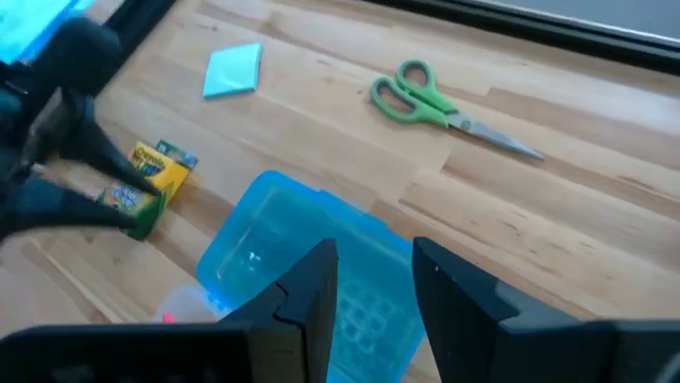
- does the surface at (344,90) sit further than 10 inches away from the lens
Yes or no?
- yes
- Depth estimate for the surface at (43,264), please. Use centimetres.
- 43.5 centimetres
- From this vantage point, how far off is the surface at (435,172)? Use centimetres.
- 35.5 centimetres
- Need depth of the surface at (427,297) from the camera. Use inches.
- 3.6 inches
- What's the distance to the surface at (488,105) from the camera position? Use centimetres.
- 36.9 centimetres
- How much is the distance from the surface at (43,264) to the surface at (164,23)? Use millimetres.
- 400 millimetres
